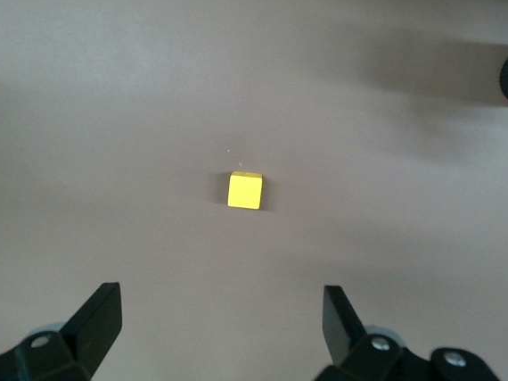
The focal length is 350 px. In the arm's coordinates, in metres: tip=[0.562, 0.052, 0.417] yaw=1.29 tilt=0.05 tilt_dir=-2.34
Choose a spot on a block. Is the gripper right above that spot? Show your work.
Block: at (244, 190)
Spot straight below the gripper: (248, 184)
Gap right in the image ~ -0.007 m
Gap up in the image ~ -0.009 m
Image right, in the arm's axes = (cos(yaw), sin(yaw)) = (cos(1.29), sin(1.29)) = (0.277, 0.961)
Image up, in the arm's axes = (-sin(yaw), cos(yaw)) = (-0.961, 0.277)
Move = gap right * image right + gap up * image up = -0.007 * (0.277, 0.961) + (-0.009) * (-0.961, 0.277) = (0.007, -0.009) m
Goal = tip + move = (0.562, 0.052) + (0.007, -0.009) = (0.569, 0.043) m
Length of the move = sqrt(0.007**2 + (-0.009)**2) = 0.011 m
Lined up (within 0.02 m)? 0.011 < 0.02, so yes
